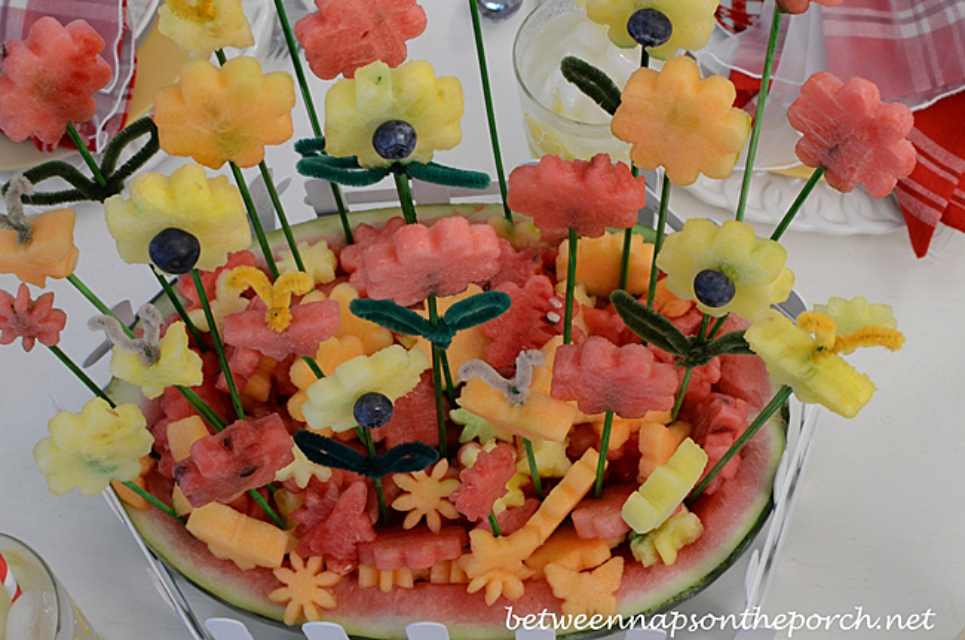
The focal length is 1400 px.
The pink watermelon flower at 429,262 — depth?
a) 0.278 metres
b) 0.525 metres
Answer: b
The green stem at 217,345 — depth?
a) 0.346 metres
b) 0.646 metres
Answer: b
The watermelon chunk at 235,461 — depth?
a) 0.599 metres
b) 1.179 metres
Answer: a
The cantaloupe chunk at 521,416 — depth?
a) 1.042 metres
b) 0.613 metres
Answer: b
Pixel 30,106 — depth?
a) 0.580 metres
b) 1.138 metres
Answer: a
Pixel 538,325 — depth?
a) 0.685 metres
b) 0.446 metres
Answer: a
